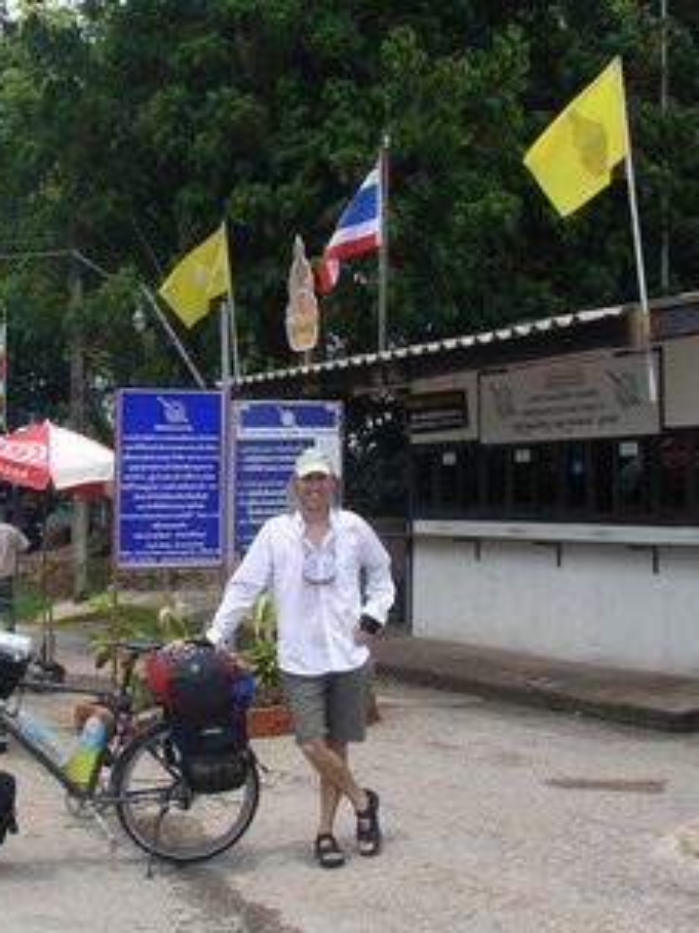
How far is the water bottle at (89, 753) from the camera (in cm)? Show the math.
Edge pixels: (104, 711), (74, 784)
True span ≈ 33.7 cm
Span in the image = √((104 - 74)² + (784 - 711)²) = 79 px
Focal length ≈ 1470 px
Distance = focal length · true span / span in the image = 1470 · 33.7 / 79 = 627.1 cm
